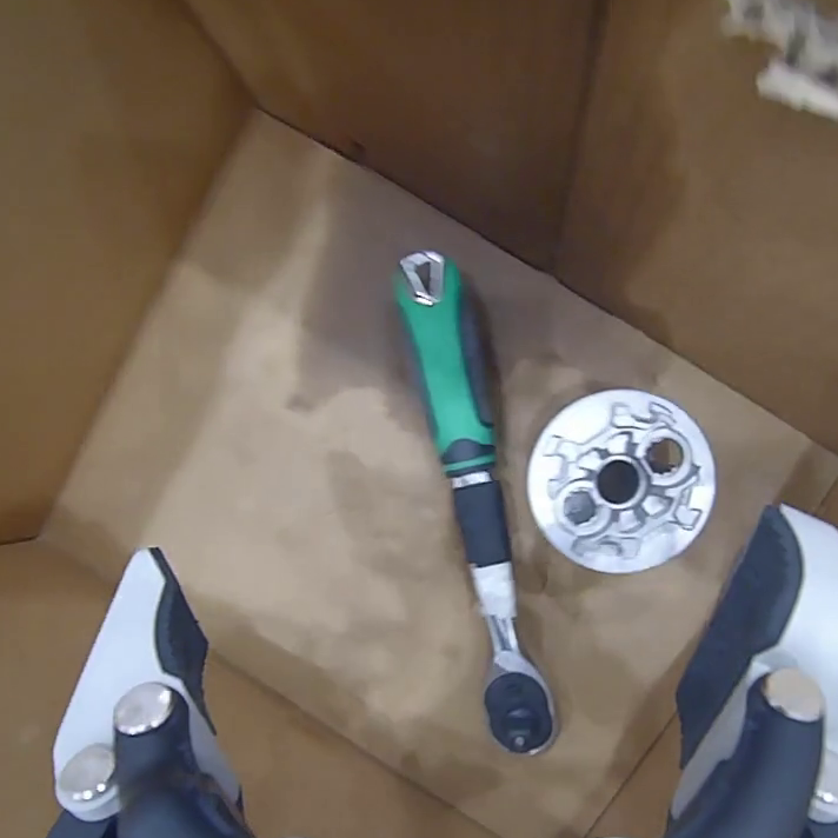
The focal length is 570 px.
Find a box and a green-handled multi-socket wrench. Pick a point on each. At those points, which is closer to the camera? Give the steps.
Box: at (99, 158), depth ≈ 18.1 cm
Green-handled multi-socket wrench: at (433, 300), depth ≈ 21.3 cm
Compare the depths: 18.1 < 21.3
Closer: box
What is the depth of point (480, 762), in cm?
24.8
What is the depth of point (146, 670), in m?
0.087
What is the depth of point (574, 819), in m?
0.246
